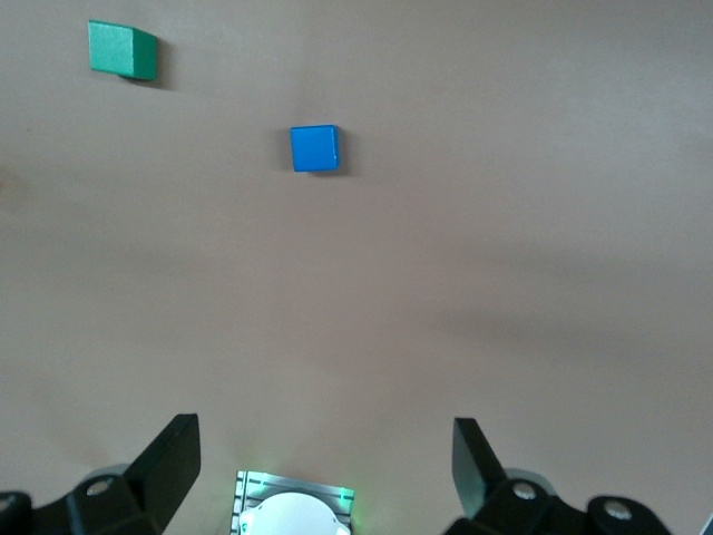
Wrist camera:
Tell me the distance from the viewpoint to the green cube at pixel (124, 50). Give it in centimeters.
45.9 cm, roughly.
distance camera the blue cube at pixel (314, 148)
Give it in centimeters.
It's 49.2 cm away.
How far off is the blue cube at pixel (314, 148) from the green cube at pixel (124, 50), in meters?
Roughly 0.227 m.
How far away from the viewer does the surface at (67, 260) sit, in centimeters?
I'd say 59.3 cm.
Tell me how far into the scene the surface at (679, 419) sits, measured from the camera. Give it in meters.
It's about 0.646 m away.
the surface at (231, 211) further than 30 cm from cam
Yes.
